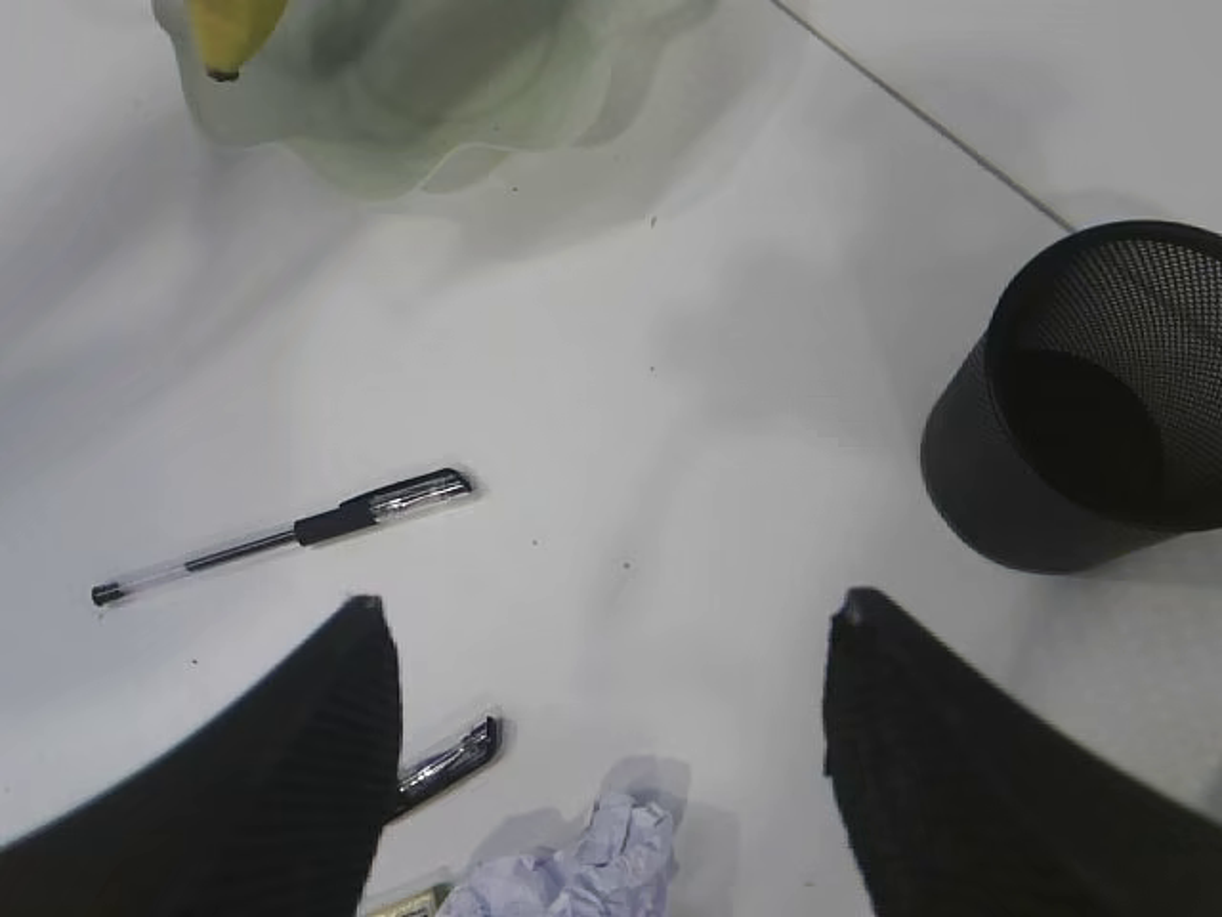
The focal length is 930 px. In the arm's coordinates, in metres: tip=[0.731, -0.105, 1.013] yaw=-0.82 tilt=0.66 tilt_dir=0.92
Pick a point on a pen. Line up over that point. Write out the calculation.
Pen: at (396, 501)
Going straight down, the gripper lands at: (679, 626)
Offset right in the image ≈ -0.107 m
Offset up in the image ≈ 0.049 m
Image right, in the arm's axes = (cos(yaw), sin(yaw)) = (cos(-0.82), sin(-0.82)) = (0.682, -0.731)
Image up, in the arm's axes = (-sin(yaw), cos(yaw)) = (0.731, 0.682)
Move = offset right * image right + offset up * image up = -0.107 * (0.682, -0.731) + 0.049 * (0.731, 0.682) = (-0.037, 0.112) m
Goal = tip + move = (0.731, -0.105) + (-0.037, 0.112) = (0.694, 0.007) m
Distance to move = sqrt((-0.037)^2 + 0.112^2) = 0.118 m
Lined up before moving (within 0.02 m)? 0.118 >= 0.02, so no
